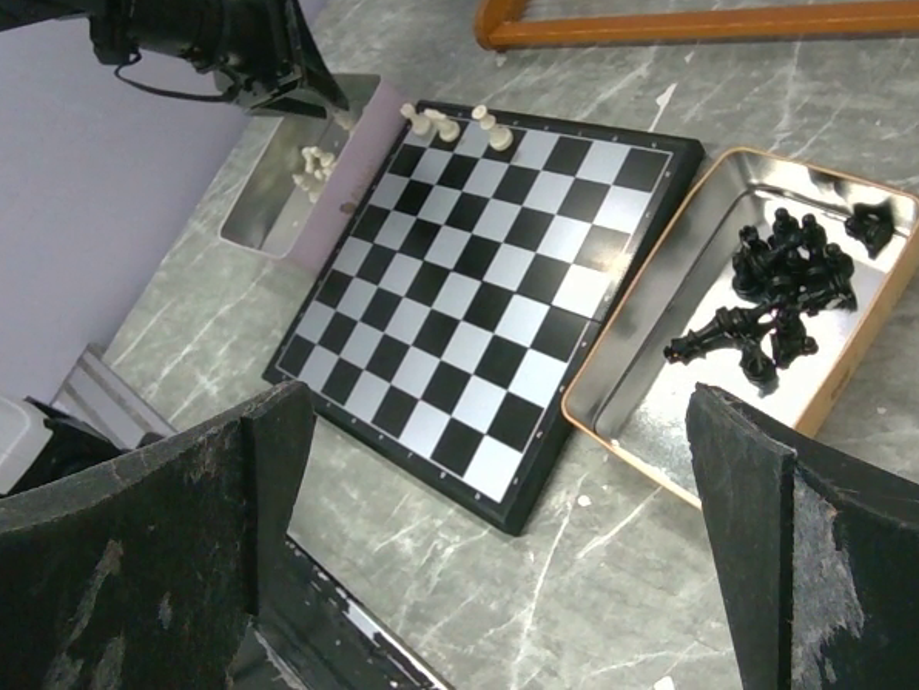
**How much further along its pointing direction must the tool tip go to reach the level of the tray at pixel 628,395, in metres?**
Something like 0.15 metres.

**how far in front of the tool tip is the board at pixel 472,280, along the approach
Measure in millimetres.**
Estimated 256 millimetres.

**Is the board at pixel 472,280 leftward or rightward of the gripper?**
Should be left.

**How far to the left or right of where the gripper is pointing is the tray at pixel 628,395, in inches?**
Probably 3 inches right.

